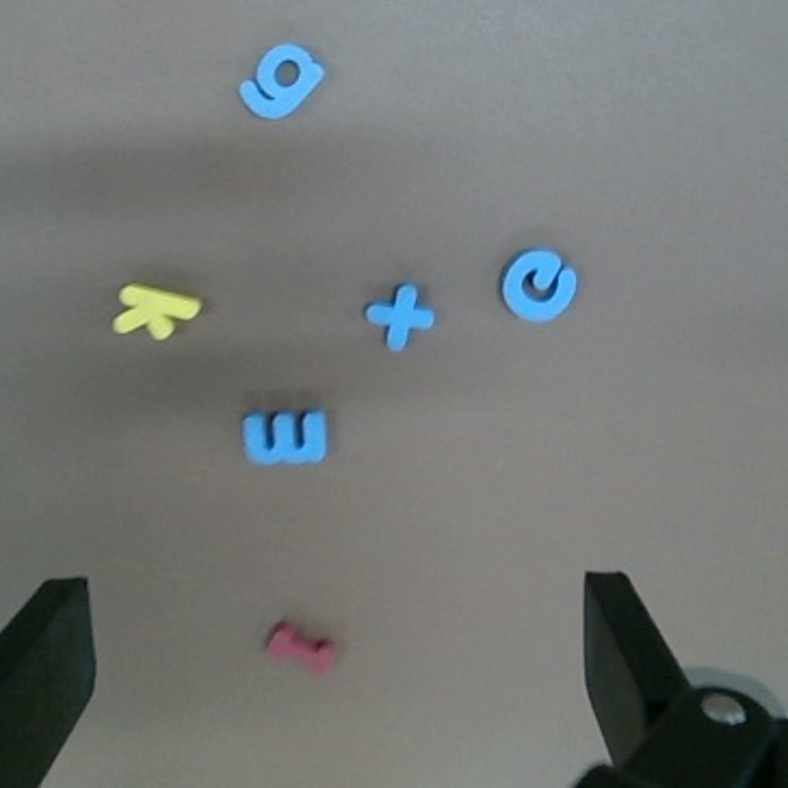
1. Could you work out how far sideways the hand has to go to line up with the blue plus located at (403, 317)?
right: 0.018 metres
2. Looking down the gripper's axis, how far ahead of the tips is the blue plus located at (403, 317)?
0.213 metres
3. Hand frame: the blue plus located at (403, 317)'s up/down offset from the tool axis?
up: 0.022 metres
